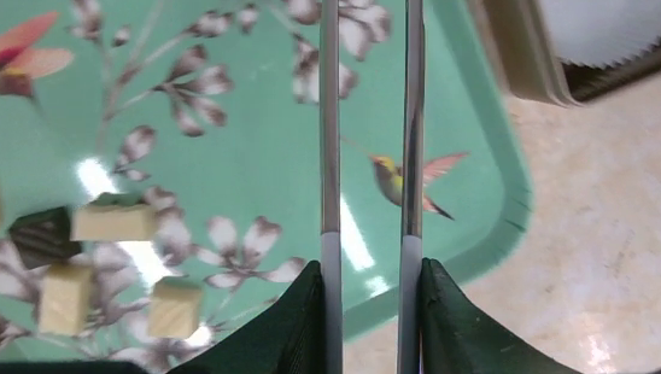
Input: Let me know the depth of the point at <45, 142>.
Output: It's about 27.3cm away.
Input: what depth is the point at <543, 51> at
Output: The point at <543, 51> sits about 22.8cm away.
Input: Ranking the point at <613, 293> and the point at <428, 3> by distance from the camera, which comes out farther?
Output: The point at <613, 293>, I'd say.
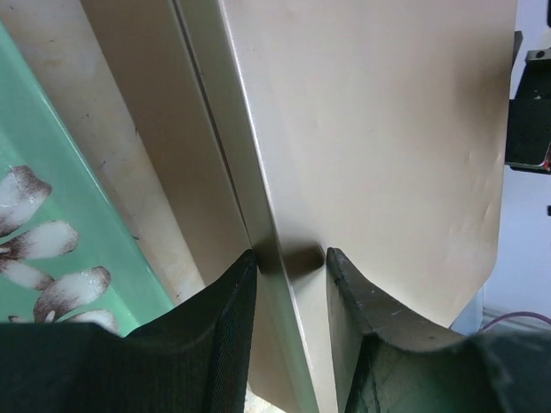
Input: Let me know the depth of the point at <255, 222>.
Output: It's about 13.0cm away.
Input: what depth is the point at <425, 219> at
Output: The point at <425, 219> sits about 20.2cm away.
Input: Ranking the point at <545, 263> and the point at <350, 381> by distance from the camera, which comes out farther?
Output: The point at <545, 263>, I'd say.
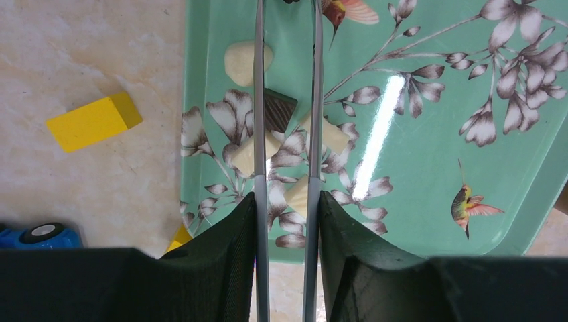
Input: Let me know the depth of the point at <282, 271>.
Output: It's about 27.8cm away.
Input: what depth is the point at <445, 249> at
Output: The point at <445, 249> sits about 27.3cm away.
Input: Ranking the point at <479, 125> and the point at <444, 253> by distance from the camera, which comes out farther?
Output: The point at <444, 253>, I'd say.
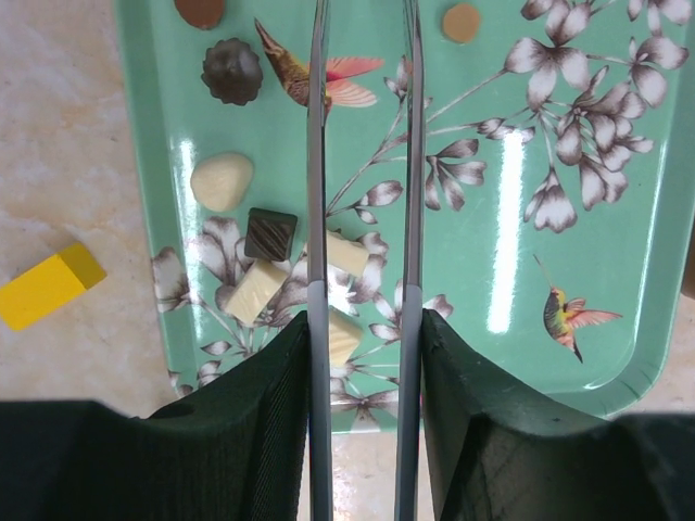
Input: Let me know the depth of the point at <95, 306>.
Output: It's about 28.7cm away.
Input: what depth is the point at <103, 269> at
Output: The point at <103, 269> sits about 28.1cm away.
